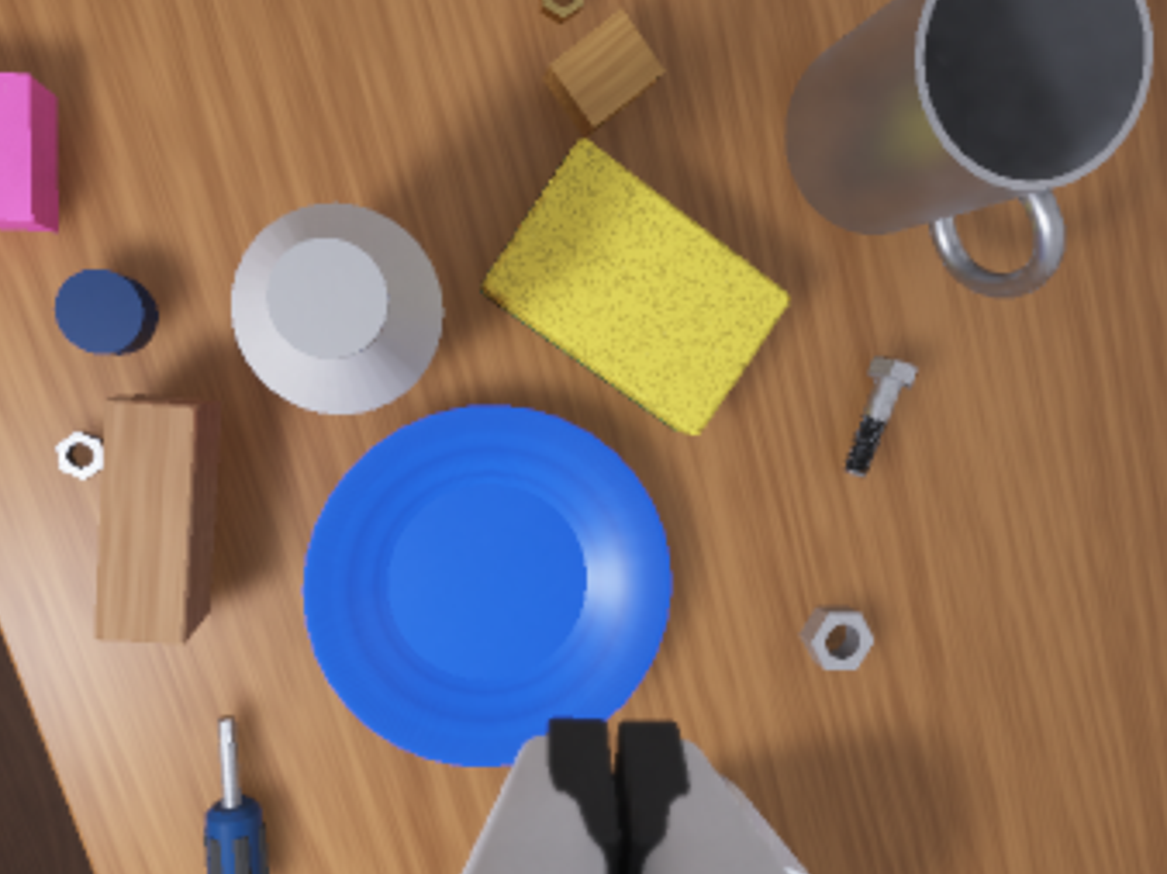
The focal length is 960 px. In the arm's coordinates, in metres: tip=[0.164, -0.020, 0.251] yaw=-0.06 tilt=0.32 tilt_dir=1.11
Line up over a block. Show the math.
Block: at (157, 516)
Spot straight below the gripper: (451, 479)
Offset right in the image: about -0.107 m
Offset up in the image: about -0.010 m
Image right, in the arm's axes = (cos(yaw), sin(yaw)) = (cos(-0.06), sin(-0.06)) = (0.998, -0.060)
Image up, in the arm's axes = (-sin(yaw), cos(yaw)) = (0.060, 0.998)
Move = offset right * image right + offset up * image up = -0.107 * (0.998, -0.060) + (-0.010) * (0.060, 0.998) = (-0.107, -0.004) m
New position = tip + move = (0.164, -0.020) + (-0.107, -0.004) = (0.057, -0.024) m
Distance to move = sqrt((-0.107)^2 + (-0.004)^2) = 0.107 m
Already lined up (within 0.02 m)? 0.107 >= 0.02, so no
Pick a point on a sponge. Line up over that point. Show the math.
Sponge: at (633, 291)
Spot straight below the gripper: (451, 479)
Offset right in the image: about 0.068 m
Offset up in the image: about 0.078 m
Image right, in the arm's axes = (cos(yaw), sin(yaw)) = (cos(-0.06), sin(-0.06)) = (0.998, -0.060)
Image up, in the arm's axes = (-sin(yaw), cos(yaw)) = (0.060, 0.998)
Move = offset right * image right + offset up * image up = 0.068 * (0.998, -0.060) + 0.078 * (0.060, 0.998) = (0.073, 0.074) m
New position = tip + move = (0.164, -0.020) + (0.073, 0.074) = (0.237, 0.054) m
Distance to move = sqrt(0.073^2 + 0.074^2) = 0.104 m
Already lined up (within 0.02 m)? 0.104 >= 0.02, so no
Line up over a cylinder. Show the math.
Cylinder: at (105, 312)
Spot straight below the gripper: (451, 479)
Offset right in the image: about -0.130 m
Offset up in the image: about 0.061 m
Image right, in the arm's axes = (cos(yaw), sin(yaw)) = (cos(-0.06), sin(-0.06)) = (0.998, -0.060)
Image up, in the arm's axes = (-sin(yaw), cos(yaw)) = (0.060, 0.998)
Move = offset right * image right + offset up * image up = -0.130 * (0.998, -0.060) + 0.061 * (0.060, 0.998) = (-0.126, 0.069) m
New position = tip + move = (0.164, -0.020) + (-0.126, 0.069) = (0.038, 0.049) m
Distance to move = sqrt((-0.126)^2 + 0.069^2) = 0.144 m
Already lined up (within 0.02 m)? 0.144 >= 0.02, so no
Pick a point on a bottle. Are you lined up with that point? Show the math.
Bottle: at (336, 309)
Spot straight below the gripper: (451, 479)
Offset right in the image: about -0.039 m
Offset up in the image: about 0.059 m
Image right, in the arm's axes = (cos(yaw), sin(yaw)) = (cos(-0.06), sin(-0.06)) = (0.998, -0.060)
Image up, in the arm's axes = (-sin(yaw), cos(yaw)) = (0.060, 0.998)
Move = offset right * image right + offset up * image up = -0.039 * (0.998, -0.060) + 0.059 * (0.060, 0.998) = (-0.035, 0.061) m
New position = tip + move = (0.164, -0.020) + (-0.035, 0.061) = (0.129, 0.041) m
Distance to move = sqrt((-0.035)^2 + 0.061^2) = 0.070 m
Lined up (within 0.02 m)? 0.070 >= 0.02, so no
